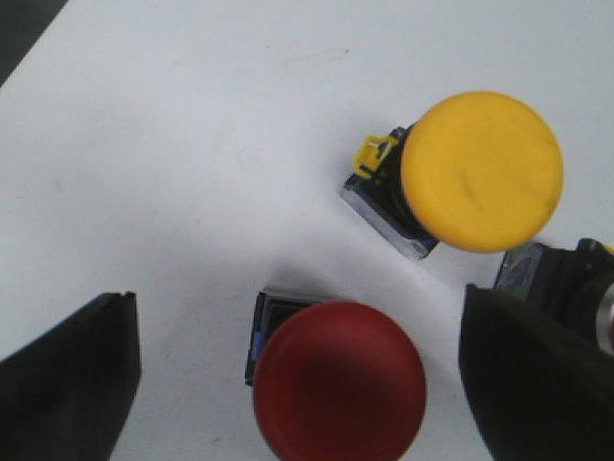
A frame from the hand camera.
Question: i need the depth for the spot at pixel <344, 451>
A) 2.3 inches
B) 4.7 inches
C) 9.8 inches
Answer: B) 4.7 inches

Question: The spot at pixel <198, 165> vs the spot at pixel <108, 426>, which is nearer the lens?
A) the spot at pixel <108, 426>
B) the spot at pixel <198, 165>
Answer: A) the spot at pixel <108, 426>

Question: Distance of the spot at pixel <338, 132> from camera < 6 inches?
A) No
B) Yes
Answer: A) No

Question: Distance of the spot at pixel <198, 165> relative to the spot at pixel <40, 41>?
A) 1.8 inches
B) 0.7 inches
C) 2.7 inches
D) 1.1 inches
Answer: C) 2.7 inches

